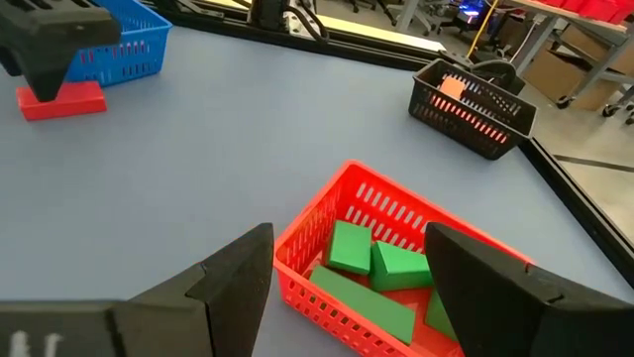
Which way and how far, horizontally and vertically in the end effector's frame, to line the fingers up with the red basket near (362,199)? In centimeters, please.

Right by 2.4 cm, down by 4.9 cm

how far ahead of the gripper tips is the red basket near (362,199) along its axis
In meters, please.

0.138 m

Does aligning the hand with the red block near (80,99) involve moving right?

No

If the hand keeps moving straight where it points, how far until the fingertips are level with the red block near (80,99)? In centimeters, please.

19.3 cm

